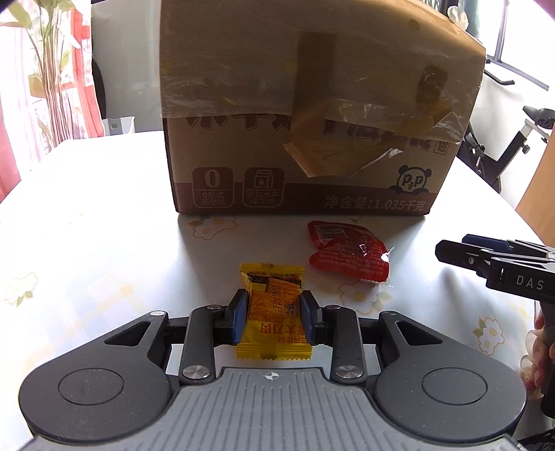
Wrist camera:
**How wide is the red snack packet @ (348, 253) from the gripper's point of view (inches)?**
Somewhere near 2.6 in.

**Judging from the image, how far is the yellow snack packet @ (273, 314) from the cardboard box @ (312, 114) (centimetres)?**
Close to 14.5 cm.

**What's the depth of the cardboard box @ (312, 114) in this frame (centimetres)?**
Depth: 18.2 cm.

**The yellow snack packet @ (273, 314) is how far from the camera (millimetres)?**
Estimated at 142 mm.

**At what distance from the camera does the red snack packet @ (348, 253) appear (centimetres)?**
Approximately 20.0 cm.

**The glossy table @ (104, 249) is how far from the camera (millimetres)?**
That's 198 mm.

